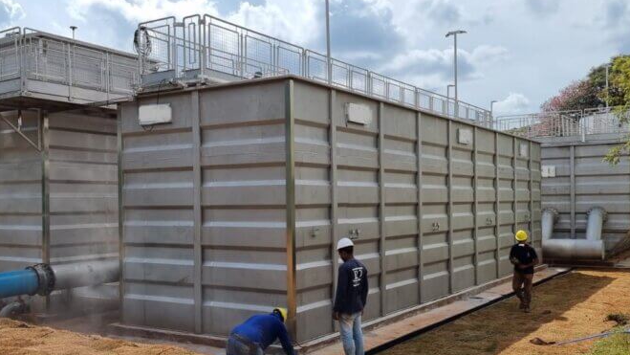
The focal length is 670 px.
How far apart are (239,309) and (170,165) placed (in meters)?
2.36

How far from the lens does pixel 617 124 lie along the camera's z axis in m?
23.5

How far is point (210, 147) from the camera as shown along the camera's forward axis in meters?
9.37

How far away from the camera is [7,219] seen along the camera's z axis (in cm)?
1175

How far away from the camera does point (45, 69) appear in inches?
433

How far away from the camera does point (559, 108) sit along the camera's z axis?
56.1 m

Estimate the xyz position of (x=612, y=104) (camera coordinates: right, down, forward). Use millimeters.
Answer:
(4556, -1107, 10807)

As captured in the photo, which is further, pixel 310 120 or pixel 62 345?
pixel 310 120

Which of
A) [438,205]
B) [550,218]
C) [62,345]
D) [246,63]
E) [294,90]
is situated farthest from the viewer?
[550,218]

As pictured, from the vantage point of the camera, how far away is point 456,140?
14306 millimetres

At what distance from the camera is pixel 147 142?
9.98 metres

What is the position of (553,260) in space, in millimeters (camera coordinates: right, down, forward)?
(7142, 2516, 20678)

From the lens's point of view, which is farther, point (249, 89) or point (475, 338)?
point (475, 338)

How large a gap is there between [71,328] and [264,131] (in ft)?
15.6

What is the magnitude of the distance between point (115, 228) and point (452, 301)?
6812mm

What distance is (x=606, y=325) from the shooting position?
1162 centimetres

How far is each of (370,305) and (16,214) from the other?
6.48 meters

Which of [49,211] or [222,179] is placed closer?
[222,179]

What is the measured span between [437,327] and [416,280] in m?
1.04

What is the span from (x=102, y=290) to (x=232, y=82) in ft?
16.3

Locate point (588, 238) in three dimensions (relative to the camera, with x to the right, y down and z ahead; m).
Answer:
(8.15, 1.85, 20.75)

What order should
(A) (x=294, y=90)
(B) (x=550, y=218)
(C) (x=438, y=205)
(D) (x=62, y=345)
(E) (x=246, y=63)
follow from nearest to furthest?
(D) (x=62, y=345), (A) (x=294, y=90), (E) (x=246, y=63), (C) (x=438, y=205), (B) (x=550, y=218)

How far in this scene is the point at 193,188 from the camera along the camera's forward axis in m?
9.50
